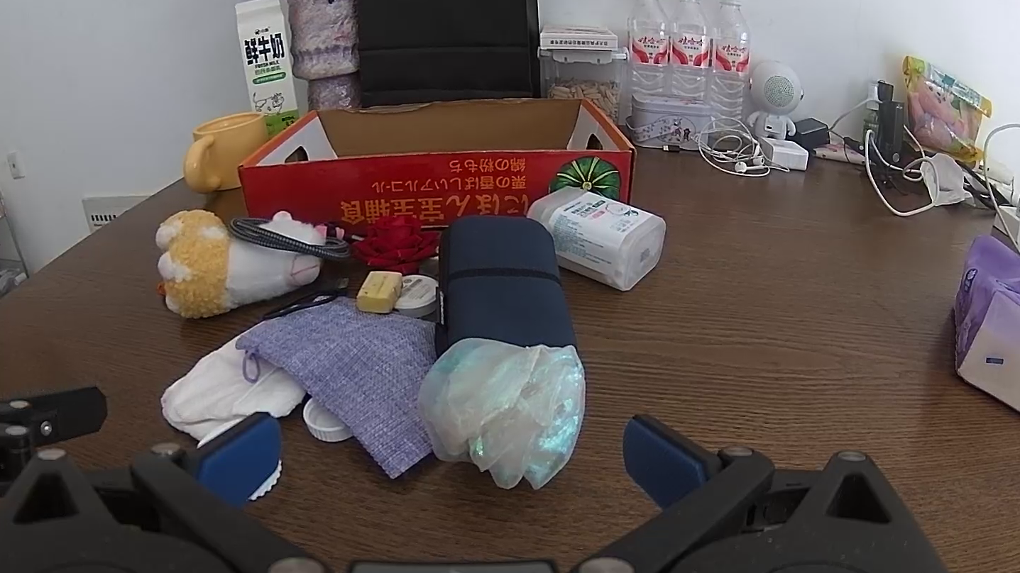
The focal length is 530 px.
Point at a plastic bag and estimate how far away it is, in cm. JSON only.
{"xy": [502, 406], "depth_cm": 19.2}
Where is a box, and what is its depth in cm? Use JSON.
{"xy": [439, 163], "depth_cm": 40.2}
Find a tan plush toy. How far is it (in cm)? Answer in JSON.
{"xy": [210, 271], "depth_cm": 32.2}
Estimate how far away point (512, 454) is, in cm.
19.4
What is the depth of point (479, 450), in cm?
19.8
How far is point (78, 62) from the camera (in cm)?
98.1
